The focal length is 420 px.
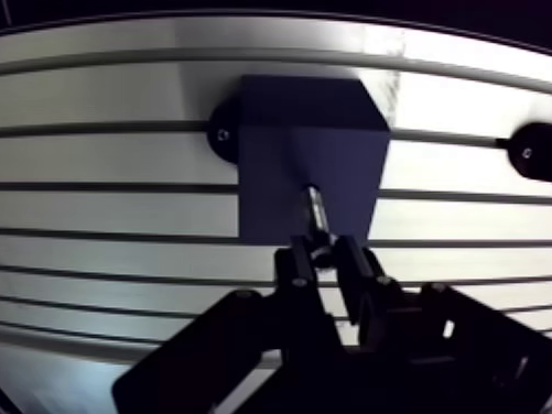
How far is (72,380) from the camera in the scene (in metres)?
0.464

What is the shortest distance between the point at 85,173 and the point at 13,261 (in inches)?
5.76

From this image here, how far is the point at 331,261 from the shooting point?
0.176 meters

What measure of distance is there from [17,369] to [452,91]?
0.582 meters

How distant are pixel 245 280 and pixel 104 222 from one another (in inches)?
5.09

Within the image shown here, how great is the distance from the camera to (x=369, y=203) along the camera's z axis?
225 millimetres

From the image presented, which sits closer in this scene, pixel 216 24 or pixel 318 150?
pixel 318 150

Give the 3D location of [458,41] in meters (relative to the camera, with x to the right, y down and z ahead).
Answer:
(0.117, -0.105, 0.236)

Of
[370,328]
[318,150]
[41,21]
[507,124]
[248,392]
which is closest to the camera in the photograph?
[370,328]

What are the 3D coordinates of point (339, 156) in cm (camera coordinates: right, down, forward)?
(3.2, -2.5, 20.8)

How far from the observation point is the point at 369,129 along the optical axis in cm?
20.0

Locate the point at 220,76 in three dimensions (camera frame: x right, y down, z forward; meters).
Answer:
(-0.033, -0.080, 0.251)

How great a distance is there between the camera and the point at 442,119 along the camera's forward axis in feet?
0.887

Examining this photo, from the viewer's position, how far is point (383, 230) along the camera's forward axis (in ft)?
1.086

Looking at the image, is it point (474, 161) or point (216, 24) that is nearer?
point (216, 24)

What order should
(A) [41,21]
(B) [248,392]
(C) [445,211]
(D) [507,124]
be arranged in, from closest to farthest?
(A) [41,21] < (D) [507,124] < (C) [445,211] < (B) [248,392]

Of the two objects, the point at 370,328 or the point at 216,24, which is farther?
the point at 216,24

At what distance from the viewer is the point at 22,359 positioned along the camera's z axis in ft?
1.439

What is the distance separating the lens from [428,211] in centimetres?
32.1

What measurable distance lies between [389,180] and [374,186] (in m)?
0.088

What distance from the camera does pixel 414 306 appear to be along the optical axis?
0.382ft

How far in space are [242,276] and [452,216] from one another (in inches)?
7.22

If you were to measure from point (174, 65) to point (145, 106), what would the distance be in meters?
0.035
